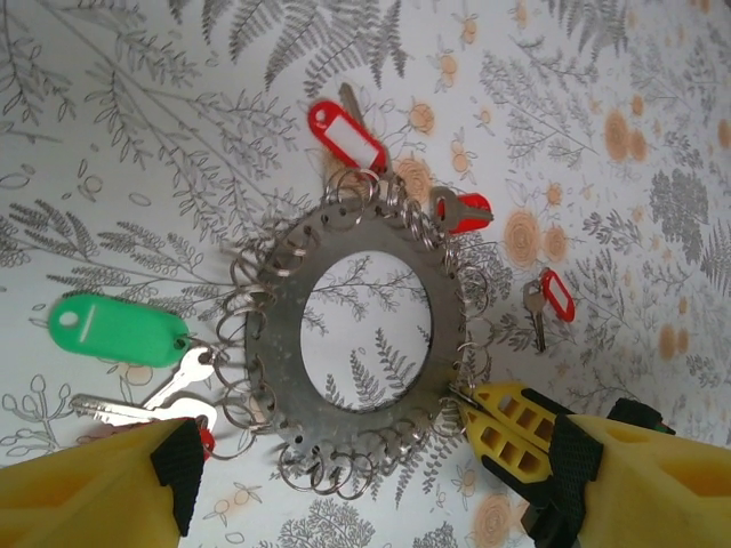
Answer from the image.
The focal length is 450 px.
Which of the red-tagged key at (556, 293) or the green key at (97, 325) could the wrist camera touch with a shorter straight move? -> The green key
Considering only the red-tagged key at (556, 293) and the green key at (97, 325), is the red-tagged key at (556, 293) in the background or the foreground? -> The background
Pulling a string tight with the green key at (97, 325) as the anchor and the red-tagged key at (556, 293) as the far end, which way does it stretch in the image, right or left? -> Right
For a person standing opposite the camera and facing it, which side of the red-tagged key at (556, 293) is the green key at (97, 325) on from their point of view, left or right? -> Right
